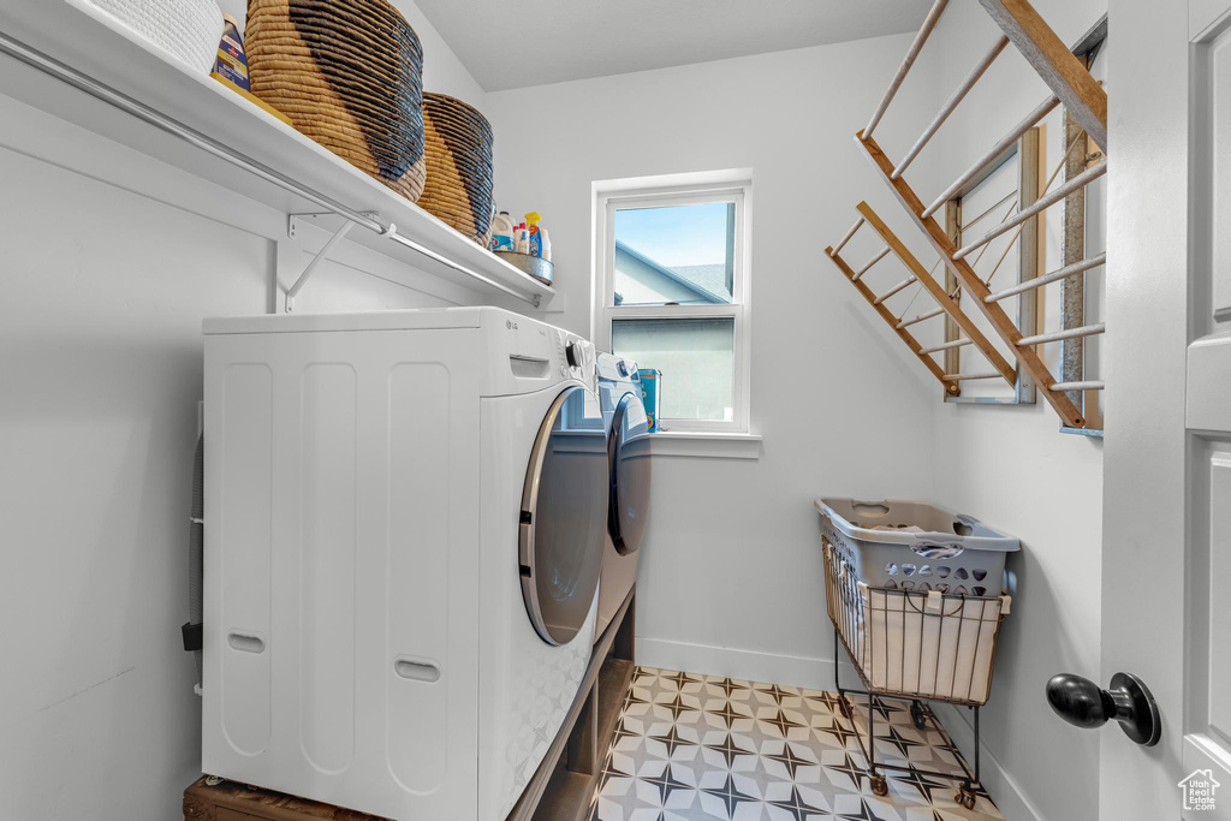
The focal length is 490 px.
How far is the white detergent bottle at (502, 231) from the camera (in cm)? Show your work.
Endpoints: (503, 211), (501, 251)
Physical span ~ 16.0 cm
Span in pixels = sqrt((503 - 501)**2 + (251 - 211)**2) = 40 px
Distance = focal length * physical span / span in pixels = 490 * 16.0 / 40 = 196.0 cm
